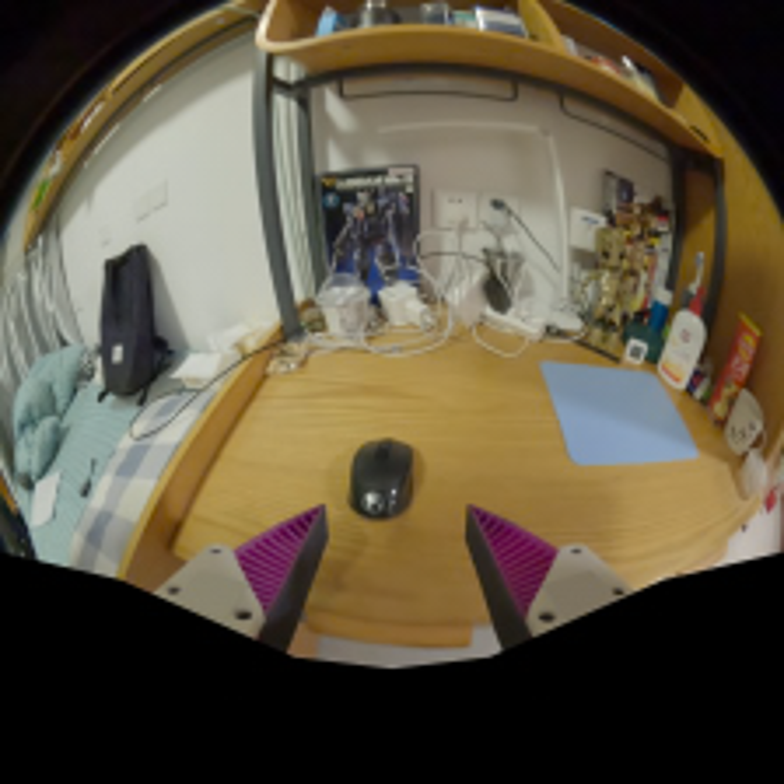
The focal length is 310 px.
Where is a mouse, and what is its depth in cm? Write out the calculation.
Position in the image: (383, 477)
Endpoints: (351, 477), (411, 477)
Size in the image = 411 - 351 = 60 px
Actual size ≈ 5.7 cm
Distance from the camera = focal length × actual size / size in the image = 310 × 5.7 / 60 = 29.4 cm
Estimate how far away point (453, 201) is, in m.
0.54
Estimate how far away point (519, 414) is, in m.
0.38
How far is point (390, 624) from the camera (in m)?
0.20
